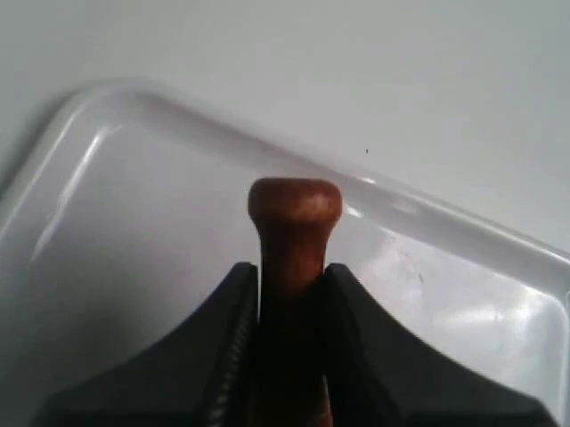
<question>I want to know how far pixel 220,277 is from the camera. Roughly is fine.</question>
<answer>178 millimetres.</answer>
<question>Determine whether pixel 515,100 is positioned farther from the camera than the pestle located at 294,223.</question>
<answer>Yes.</answer>
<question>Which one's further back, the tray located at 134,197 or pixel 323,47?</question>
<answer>Pixel 323,47.</answer>
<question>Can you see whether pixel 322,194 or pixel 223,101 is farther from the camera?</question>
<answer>Pixel 223,101.</answer>
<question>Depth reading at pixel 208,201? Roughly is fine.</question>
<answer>186 millimetres.</answer>
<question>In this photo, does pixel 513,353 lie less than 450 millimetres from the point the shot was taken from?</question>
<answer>Yes.</answer>
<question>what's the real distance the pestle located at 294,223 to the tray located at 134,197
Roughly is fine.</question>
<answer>98 millimetres.</answer>
